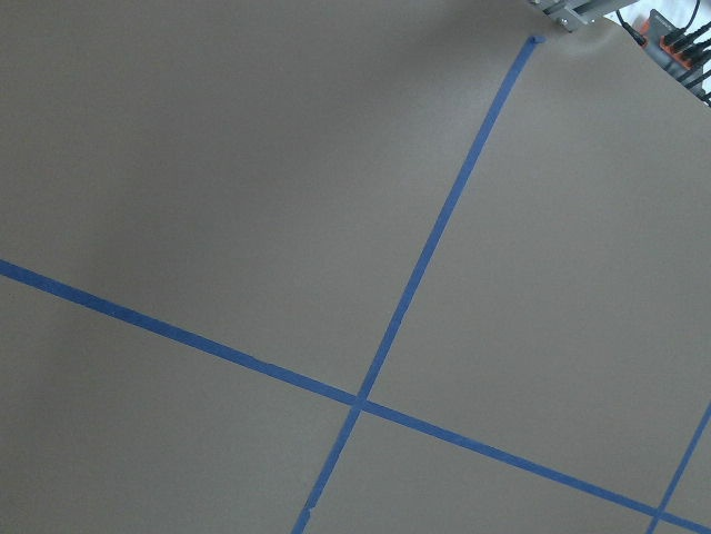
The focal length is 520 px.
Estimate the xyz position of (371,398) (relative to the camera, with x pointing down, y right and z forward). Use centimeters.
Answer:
(11.3, 1.4, 45.3)

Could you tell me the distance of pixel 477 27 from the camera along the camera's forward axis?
16.93 inches

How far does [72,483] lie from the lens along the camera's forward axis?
390 millimetres

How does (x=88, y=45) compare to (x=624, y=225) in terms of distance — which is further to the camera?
(x=624, y=225)

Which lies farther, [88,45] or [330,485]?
[330,485]

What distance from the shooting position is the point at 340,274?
42.8cm

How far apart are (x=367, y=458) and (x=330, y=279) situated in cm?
16.6

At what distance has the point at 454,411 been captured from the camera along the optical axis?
47.9 cm

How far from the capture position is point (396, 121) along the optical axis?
42.3 cm

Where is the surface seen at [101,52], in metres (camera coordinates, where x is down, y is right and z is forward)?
(-0.150, -0.175, 0.355)

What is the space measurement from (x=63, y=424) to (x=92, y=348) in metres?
0.06

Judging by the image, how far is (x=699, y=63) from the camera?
497 mm

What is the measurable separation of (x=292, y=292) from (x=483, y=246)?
17.6cm

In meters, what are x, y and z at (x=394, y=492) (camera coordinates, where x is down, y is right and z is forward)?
(0.203, 0.036, 0.473)

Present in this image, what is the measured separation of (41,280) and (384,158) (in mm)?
272

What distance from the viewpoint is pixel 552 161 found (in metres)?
0.47

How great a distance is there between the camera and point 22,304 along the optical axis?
14.30 inches

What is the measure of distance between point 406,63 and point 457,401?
0.30 metres

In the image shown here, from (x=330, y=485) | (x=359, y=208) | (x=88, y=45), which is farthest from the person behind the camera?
(x=330, y=485)

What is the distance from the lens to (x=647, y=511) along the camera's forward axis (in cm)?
57.0

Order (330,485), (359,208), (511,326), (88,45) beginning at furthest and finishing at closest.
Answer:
1. (511,326)
2. (330,485)
3. (359,208)
4. (88,45)

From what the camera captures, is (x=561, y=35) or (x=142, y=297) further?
(x=561, y=35)

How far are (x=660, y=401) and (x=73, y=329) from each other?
0.57 m
